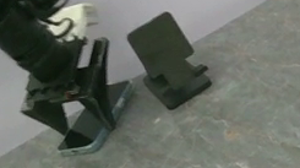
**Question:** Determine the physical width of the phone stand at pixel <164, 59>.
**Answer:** The real width of the phone stand at pixel <164, 59> is roughly 7.1 cm.

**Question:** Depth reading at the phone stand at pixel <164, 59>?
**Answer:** Measured from the camera, the phone stand at pixel <164, 59> is 62.8 cm away.

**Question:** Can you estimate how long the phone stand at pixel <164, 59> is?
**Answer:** End to end, the phone stand at pixel <164, 59> spans about 11.3 cm.

